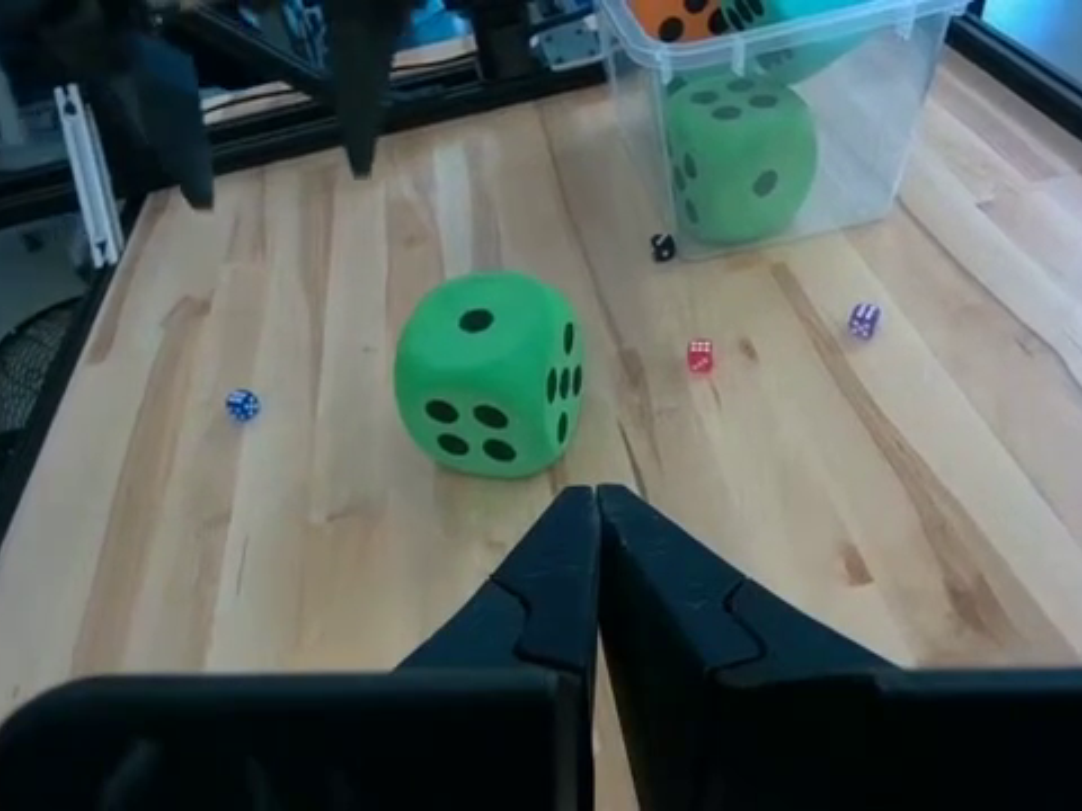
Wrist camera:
Seen from the camera, is the motion right or left when the hand shifts sideways from where the small blue die near <242, 404> is to where the bright green die near <492, 350> is?
Right.

If the arm is centered on the bright green die near <492, 350> and needs to be centered on the small blue die near <242, 404>, does it move right or left in the camera view?
Left.

